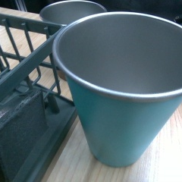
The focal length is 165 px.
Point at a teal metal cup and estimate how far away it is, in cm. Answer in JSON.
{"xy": [125, 94], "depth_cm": 6.6}
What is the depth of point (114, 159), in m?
0.14
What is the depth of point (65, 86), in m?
0.22
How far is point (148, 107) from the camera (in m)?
0.07
